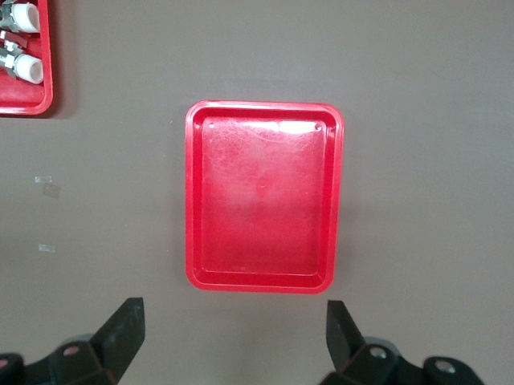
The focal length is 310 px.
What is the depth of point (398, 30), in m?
0.520
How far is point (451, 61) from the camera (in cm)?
52.5
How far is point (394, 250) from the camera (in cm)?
57.2
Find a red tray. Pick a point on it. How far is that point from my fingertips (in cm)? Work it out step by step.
Where the fingertips would meet: at (238, 306), depth ≈ 16.4 cm
Red tray: at (265, 160), depth ≈ 55.4 cm
Ahead = object depth - fingertip depth = 55.4 - 16.4 = 39.0 cm
Right of the fingertips ≈ 2.2 cm
Down from the fingertips ≈ -11.8 cm
Total distance = √(ahead² + right² + down²) = √(39.0² + 2.2² + (-11.8)²) = 40.8 cm
